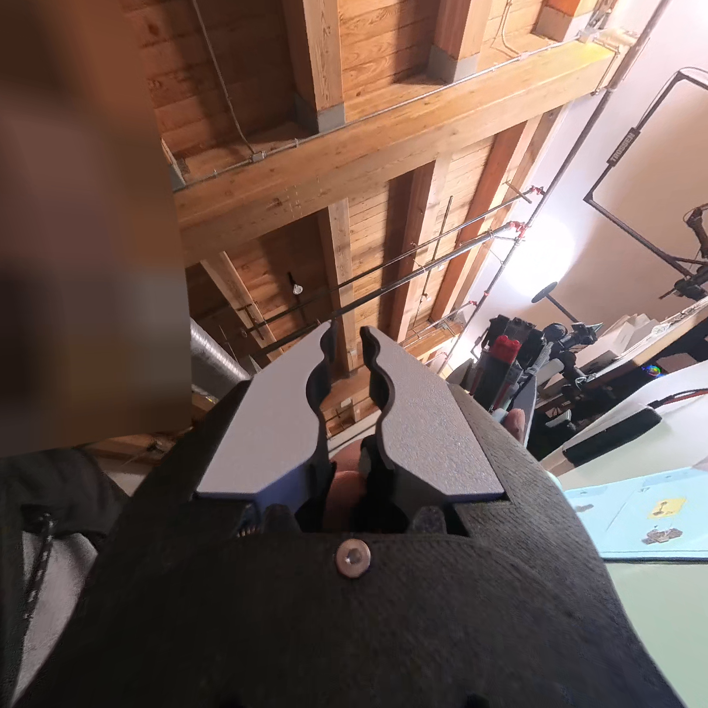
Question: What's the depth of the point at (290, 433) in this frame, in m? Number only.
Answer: 0.08

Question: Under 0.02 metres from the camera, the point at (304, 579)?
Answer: No

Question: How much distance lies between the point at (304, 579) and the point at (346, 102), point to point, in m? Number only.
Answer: 3.09

